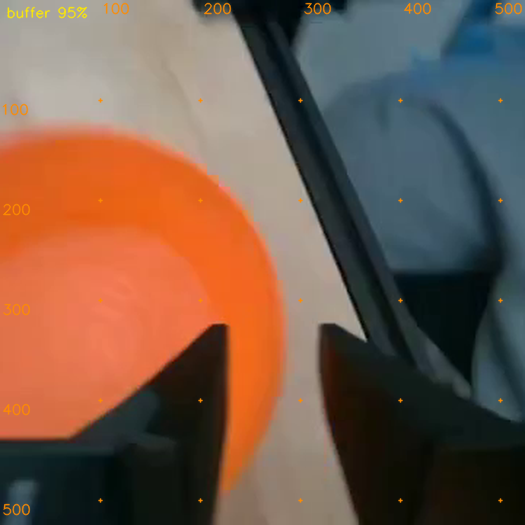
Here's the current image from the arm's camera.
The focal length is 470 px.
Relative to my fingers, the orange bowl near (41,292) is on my left.
